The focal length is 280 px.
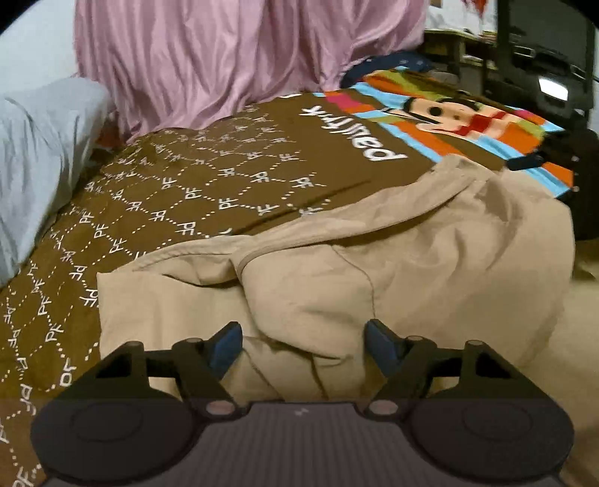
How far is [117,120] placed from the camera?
86.3 cm

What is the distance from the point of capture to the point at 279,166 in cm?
42.5

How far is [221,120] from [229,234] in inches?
21.65

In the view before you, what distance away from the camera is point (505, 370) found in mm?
67

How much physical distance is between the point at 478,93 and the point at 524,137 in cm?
68.7

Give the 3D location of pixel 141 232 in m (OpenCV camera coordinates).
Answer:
(-0.215, -0.037, 0.326)

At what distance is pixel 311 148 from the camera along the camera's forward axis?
1.564ft

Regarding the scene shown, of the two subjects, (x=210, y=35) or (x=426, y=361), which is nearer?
(x=426, y=361)

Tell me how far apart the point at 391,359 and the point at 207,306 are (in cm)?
15.8

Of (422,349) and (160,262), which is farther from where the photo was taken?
(160,262)

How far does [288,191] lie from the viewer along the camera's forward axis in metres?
0.36

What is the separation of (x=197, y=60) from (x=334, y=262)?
0.89 metres

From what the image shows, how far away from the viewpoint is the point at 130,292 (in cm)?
21.9

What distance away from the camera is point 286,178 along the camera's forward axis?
0.39 metres

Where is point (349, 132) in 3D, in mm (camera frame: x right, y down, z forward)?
(97, -264, 527)

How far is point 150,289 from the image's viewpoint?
0.22 meters

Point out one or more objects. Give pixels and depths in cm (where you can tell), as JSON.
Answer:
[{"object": "large beige garment", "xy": [393, 270], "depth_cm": 17.2}, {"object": "pink satin cover", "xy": [232, 56], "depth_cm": 70.0}, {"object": "brown patterned blanket", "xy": [210, 180], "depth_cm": 41.5}, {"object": "grey pillow", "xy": [34, 150]}]

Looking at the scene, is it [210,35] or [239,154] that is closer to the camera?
[239,154]
